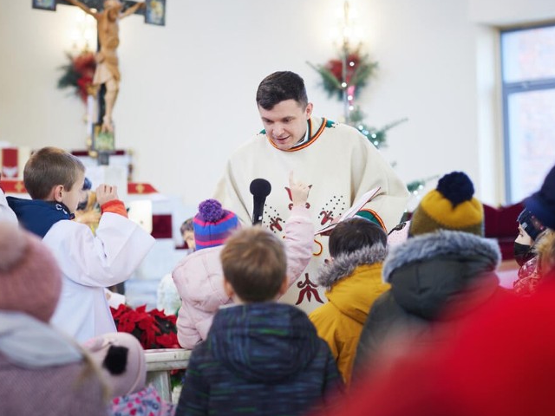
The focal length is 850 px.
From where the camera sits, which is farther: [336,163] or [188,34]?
[188,34]

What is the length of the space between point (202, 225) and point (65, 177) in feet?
1.98

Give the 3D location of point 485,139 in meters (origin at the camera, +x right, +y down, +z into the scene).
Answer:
(2.51, -0.83, 10.21)

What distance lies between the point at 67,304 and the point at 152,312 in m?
0.75

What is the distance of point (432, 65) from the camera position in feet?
33.6

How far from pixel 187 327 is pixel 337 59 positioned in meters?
8.08

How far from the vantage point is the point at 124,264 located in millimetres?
3190

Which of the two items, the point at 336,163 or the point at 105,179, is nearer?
the point at 336,163

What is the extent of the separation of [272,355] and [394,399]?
1.01 meters

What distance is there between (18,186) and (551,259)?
5.96 m

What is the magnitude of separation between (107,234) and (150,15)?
238 inches

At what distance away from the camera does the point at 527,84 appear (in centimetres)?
1021

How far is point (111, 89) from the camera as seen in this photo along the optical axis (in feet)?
30.5

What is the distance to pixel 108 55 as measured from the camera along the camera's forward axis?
9195 millimetres

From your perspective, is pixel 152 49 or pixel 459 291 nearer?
pixel 459 291

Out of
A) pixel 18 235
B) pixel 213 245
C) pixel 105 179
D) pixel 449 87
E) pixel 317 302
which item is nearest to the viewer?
pixel 18 235

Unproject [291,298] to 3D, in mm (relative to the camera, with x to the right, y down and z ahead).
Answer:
(64, 402, 3772)

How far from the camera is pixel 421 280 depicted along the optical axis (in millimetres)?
2178

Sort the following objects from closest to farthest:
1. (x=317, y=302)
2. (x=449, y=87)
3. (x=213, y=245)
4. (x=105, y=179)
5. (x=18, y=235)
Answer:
(x=18, y=235) < (x=213, y=245) < (x=317, y=302) < (x=105, y=179) < (x=449, y=87)

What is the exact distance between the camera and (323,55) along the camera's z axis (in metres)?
10.8

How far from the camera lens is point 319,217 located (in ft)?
12.6

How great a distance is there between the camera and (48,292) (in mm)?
1973

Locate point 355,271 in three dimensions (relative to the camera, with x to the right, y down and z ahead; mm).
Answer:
(256, 208, 2766)
